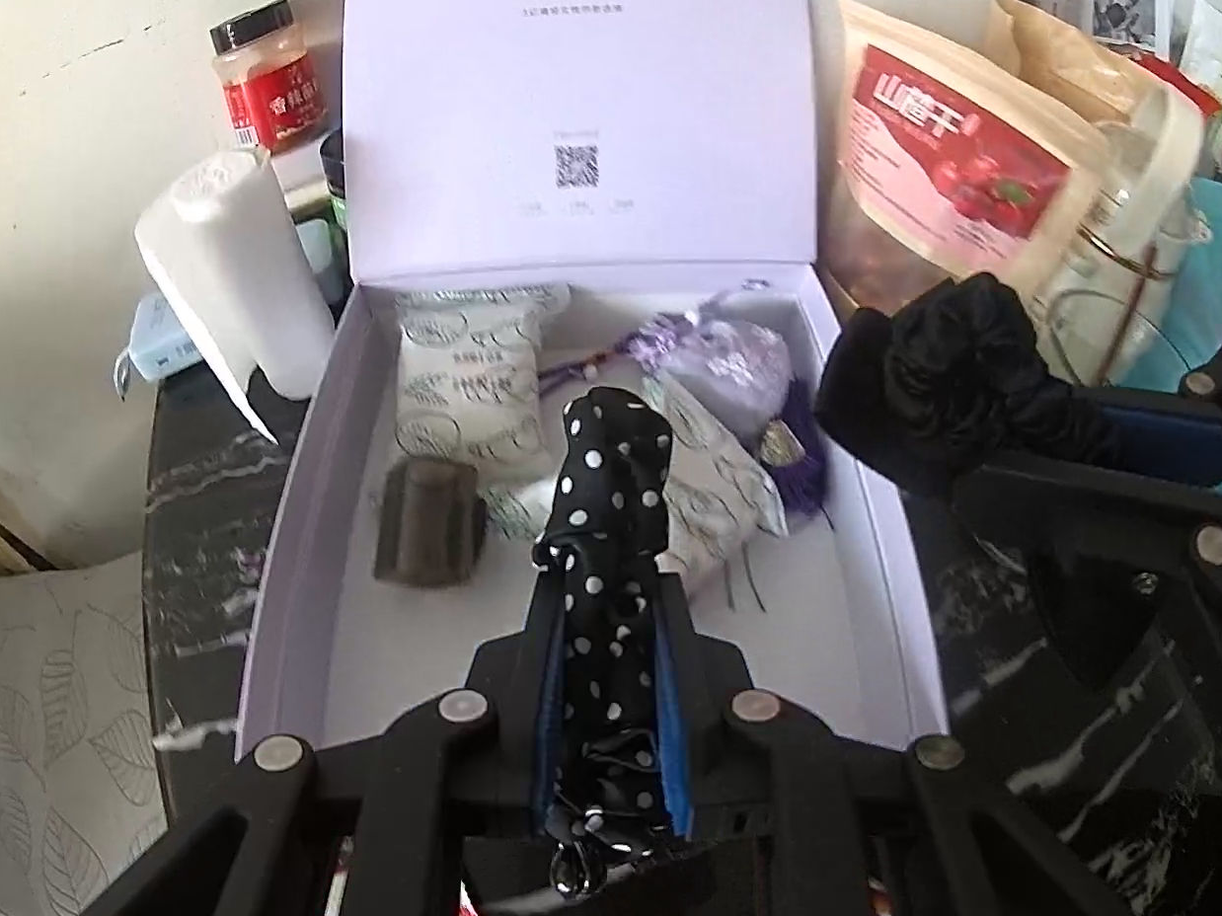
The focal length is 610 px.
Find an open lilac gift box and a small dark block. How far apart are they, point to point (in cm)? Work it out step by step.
Open lilac gift box: at (287, 538), depth ≈ 21.9 cm
Small dark block: at (428, 520), depth ≈ 22.8 cm
Difference in the image plane ≈ 6.0 cm
Depth difference = 22.8 - 21.9 = 0.9 cm
Distance = √(difference in the image plane² + depth difference²) = √(6.0² + 0.9²) = 6.1 cm
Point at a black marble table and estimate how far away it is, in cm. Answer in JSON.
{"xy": [201, 496], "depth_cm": 29.6}
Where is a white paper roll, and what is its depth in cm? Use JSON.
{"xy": [229, 279], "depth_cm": 25.5}
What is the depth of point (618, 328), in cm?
33.1
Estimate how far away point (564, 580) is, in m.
0.11
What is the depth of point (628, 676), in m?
0.11
